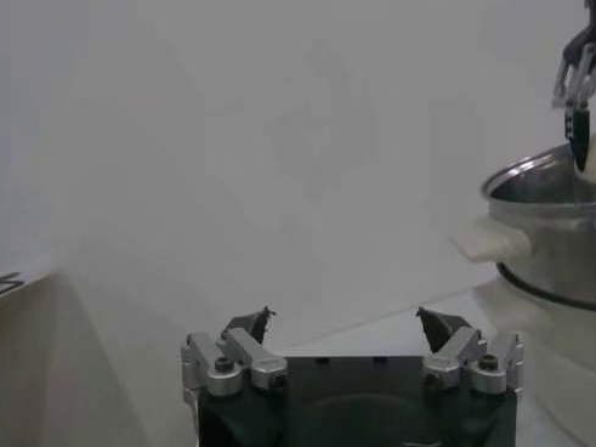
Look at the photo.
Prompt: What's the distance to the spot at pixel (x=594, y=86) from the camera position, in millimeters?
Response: ~316 millimeters.

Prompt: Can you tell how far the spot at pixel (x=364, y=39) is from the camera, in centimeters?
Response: ~58.7 centimeters.

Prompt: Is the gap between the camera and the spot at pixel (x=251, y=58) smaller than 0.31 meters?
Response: No.

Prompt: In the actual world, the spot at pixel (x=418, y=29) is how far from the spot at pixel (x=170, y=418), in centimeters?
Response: ~76.5 centimeters.

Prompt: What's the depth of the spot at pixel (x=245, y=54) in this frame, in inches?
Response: ~23.5 inches.

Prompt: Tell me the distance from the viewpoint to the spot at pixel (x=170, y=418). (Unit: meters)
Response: ~0.721 meters.

